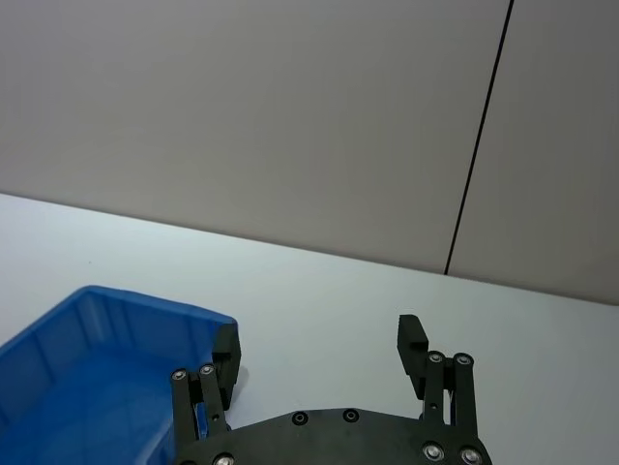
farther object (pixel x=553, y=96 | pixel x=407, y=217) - pixel x=407, y=217
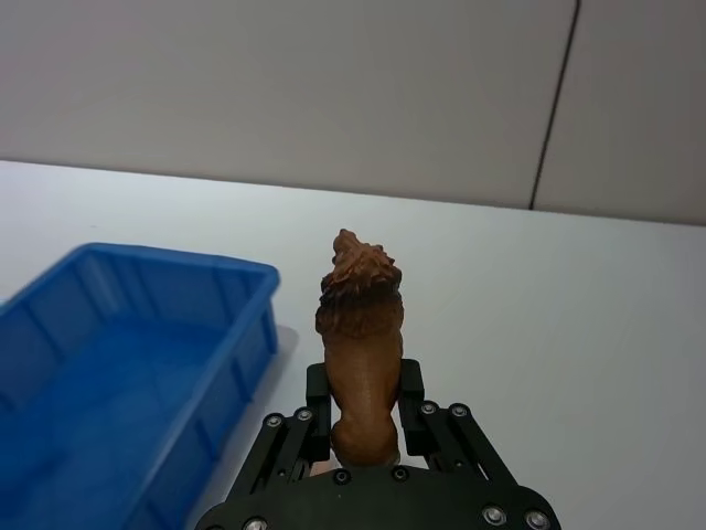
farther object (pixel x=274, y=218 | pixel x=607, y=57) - pixel x=274, y=218
